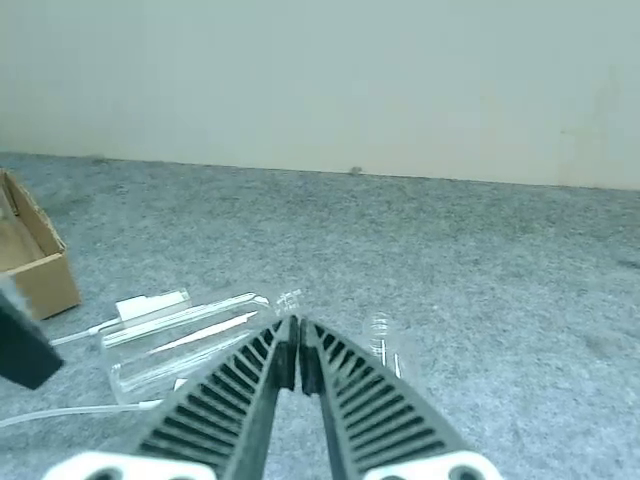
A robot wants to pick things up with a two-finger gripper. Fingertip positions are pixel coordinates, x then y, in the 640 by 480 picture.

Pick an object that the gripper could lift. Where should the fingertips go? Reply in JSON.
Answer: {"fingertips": [[127, 356], [136, 294]]}

